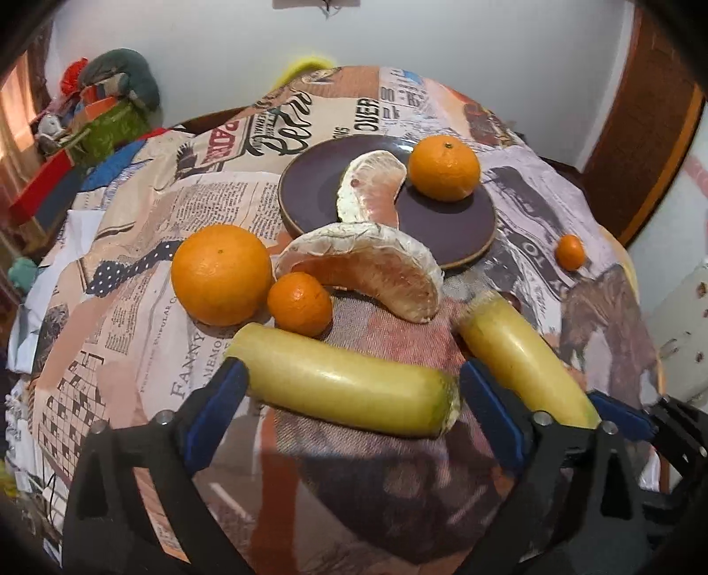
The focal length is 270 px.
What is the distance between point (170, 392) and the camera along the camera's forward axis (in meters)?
0.120

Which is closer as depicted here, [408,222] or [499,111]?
[408,222]

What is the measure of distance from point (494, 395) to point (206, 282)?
0.140m

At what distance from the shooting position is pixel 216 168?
0.245 metres

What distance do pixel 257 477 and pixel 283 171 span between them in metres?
0.257

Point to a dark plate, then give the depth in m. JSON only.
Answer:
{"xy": [310, 186], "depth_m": 0.224}

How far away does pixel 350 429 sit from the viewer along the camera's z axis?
0.397ft

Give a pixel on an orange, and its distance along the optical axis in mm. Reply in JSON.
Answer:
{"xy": [444, 167], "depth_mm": 203}

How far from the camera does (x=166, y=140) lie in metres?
0.647

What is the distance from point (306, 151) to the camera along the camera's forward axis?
0.249m

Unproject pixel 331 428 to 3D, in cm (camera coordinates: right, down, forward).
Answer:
(-1.1, 7.0, 12.1)

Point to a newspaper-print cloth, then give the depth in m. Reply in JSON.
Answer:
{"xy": [146, 310], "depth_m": 0.147}

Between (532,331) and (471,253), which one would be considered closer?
(532,331)

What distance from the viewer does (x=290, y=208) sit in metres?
0.202

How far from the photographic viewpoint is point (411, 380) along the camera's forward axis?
0.374 feet

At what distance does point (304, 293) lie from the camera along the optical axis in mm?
139

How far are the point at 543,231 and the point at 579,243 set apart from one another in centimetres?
4.5

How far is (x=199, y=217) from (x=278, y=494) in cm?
21.7

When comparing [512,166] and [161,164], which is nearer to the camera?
[161,164]

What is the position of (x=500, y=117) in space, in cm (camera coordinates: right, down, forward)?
(94.0, -108.4, 132.5)

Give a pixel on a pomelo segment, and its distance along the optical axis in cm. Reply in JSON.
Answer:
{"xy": [372, 186], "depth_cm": 21.4}
